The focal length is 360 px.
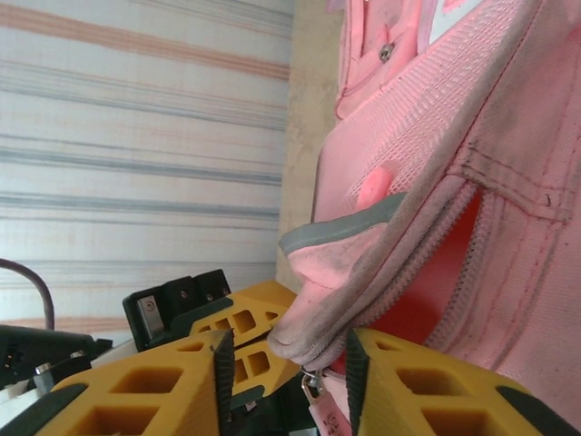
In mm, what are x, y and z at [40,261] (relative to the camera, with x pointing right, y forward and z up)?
(-437, 625, -80)

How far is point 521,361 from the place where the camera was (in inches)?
4.62

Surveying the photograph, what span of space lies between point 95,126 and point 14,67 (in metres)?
0.15

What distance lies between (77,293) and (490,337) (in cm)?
70.7

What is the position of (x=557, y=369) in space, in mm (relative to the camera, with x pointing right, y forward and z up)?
(89, 117, -50)

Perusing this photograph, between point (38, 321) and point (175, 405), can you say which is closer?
point (175, 405)

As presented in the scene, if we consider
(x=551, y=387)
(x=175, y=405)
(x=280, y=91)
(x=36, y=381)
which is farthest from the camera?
(x=280, y=91)

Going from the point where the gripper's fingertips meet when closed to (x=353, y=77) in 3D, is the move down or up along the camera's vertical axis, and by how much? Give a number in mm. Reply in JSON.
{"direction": "up", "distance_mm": 151}

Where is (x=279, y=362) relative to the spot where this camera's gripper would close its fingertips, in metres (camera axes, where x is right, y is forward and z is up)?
(-0.005, 0.081, -0.038)

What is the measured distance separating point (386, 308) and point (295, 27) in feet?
2.26

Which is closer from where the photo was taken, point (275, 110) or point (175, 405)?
point (175, 405)

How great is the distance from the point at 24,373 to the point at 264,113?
62.0 cm

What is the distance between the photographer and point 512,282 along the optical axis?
4.40 inches

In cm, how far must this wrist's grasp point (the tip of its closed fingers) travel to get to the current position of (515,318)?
7.6

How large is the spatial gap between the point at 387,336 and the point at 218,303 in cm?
12.1

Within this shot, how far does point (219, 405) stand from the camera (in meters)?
0.08

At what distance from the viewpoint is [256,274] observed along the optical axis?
76.0cm

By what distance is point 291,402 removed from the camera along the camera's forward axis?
0.43m

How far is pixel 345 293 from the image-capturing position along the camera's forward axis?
0.09 metres

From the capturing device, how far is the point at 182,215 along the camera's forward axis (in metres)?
0.70

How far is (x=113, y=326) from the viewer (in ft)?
2.21

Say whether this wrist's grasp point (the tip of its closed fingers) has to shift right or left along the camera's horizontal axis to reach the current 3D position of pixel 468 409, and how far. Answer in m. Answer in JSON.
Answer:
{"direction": "right", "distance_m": 0.029}

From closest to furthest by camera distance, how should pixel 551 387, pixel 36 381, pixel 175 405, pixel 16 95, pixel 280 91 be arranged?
pixel 175 405
pixel 551 387
pixel 36 381
pixel 16 95
pixel 280 91

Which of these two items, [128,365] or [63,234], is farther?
[63,234]

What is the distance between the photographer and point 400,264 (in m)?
0.09

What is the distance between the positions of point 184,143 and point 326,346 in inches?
25.69

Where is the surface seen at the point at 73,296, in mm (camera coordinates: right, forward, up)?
(-391, 647, -147)
